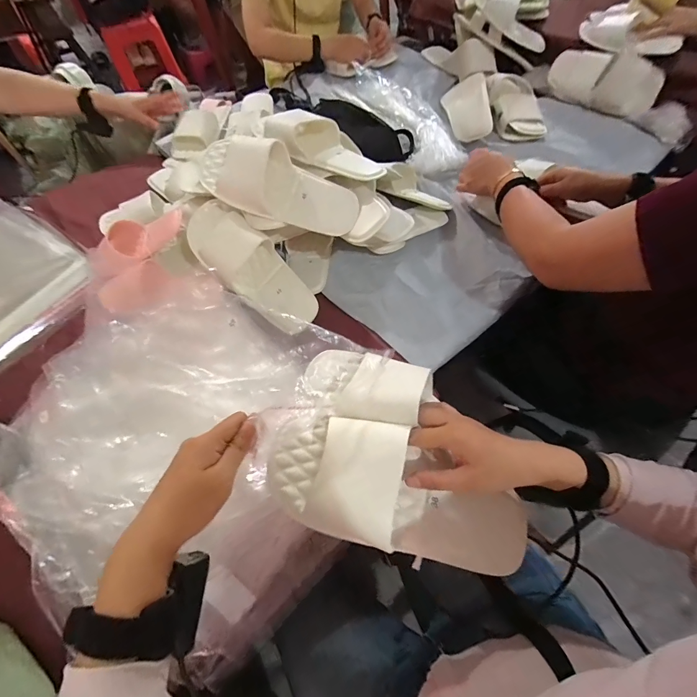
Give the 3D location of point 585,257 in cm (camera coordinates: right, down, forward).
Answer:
(30.4, -11.7, 44.5)

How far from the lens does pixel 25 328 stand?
60.0cm

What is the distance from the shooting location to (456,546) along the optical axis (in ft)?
1.11

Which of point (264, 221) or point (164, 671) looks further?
point (264, 221)

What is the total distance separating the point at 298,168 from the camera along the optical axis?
56.7cm

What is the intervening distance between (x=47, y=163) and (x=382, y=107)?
1.68 metres

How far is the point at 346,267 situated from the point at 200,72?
211.5cm

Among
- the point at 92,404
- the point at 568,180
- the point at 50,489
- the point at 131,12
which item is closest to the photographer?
the point at 50,489

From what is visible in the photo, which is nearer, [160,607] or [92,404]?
[160,607]

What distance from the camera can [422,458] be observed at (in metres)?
0.38

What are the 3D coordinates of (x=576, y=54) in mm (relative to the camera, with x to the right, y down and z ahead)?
(526, -676, 800)

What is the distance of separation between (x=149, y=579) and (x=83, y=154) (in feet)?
4.44

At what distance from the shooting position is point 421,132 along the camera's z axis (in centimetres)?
79.3

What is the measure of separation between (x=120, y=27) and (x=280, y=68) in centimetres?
116.6

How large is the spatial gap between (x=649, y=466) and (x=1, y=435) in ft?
2.60

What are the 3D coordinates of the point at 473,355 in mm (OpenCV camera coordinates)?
(265, 14, 740)

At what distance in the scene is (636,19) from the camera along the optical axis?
2.491 ft

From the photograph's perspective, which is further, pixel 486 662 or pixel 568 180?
pixel 568 180

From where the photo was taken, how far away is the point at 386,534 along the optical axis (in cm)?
31.5

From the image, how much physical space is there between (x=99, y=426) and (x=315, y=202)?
46.1 cm

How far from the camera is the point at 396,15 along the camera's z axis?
53.64 inches

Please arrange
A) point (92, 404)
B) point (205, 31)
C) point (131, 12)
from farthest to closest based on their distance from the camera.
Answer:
point (131, 12)
point (205, 31)
point (92, 404)

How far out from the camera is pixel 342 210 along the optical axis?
22.55 inches
